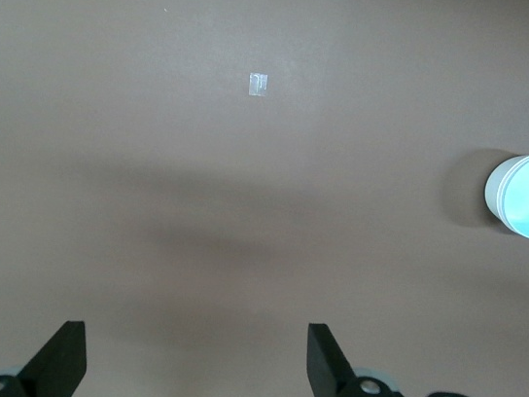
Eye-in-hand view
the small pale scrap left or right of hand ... Right
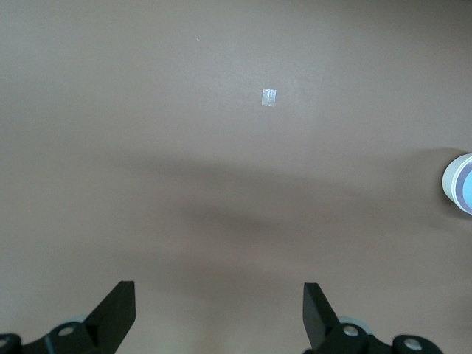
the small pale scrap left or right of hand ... Right
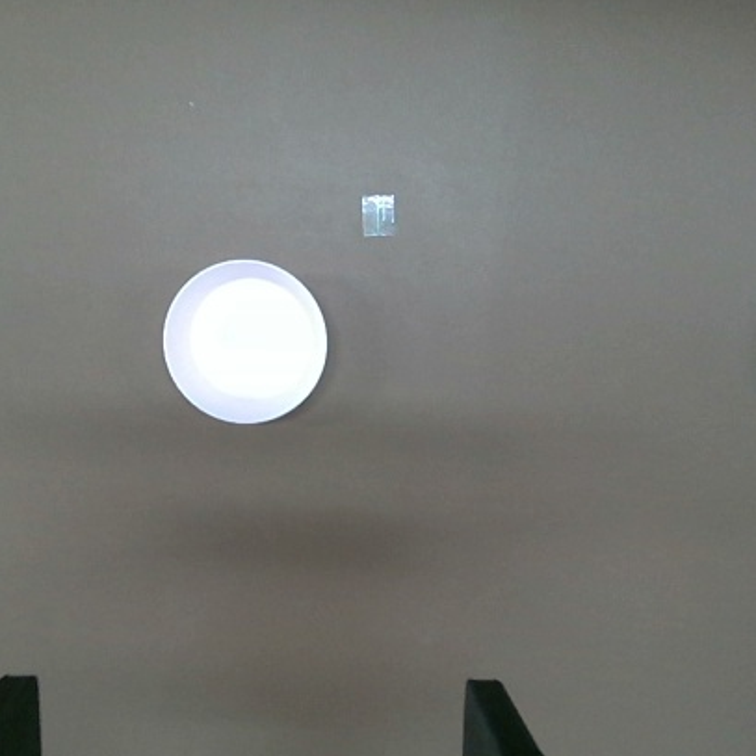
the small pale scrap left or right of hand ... Right
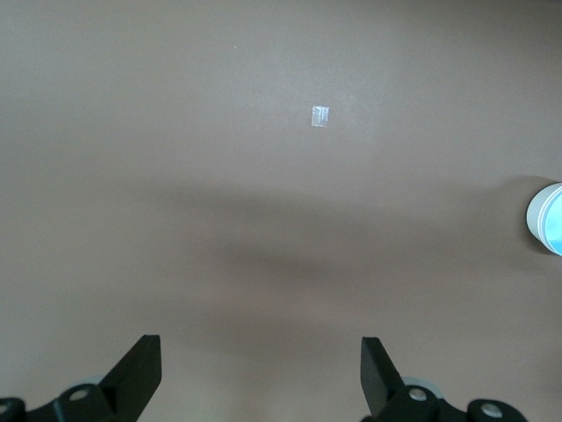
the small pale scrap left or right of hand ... Right
